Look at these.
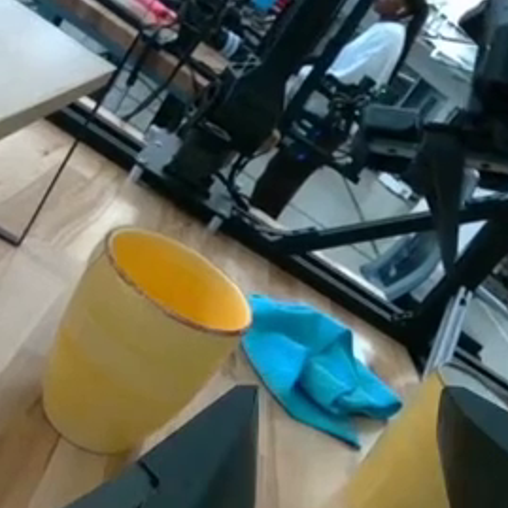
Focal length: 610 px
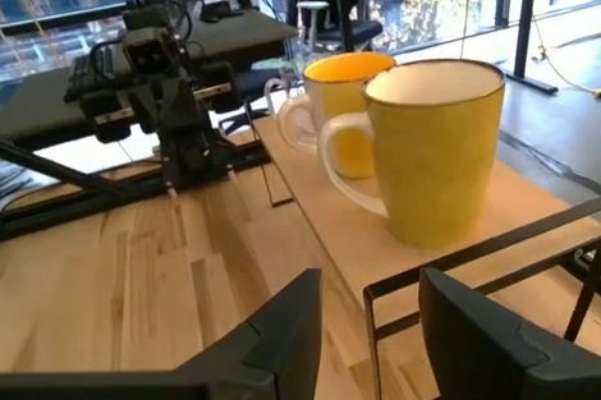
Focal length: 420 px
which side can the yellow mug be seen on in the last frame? right
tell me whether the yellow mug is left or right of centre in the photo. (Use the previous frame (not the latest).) left
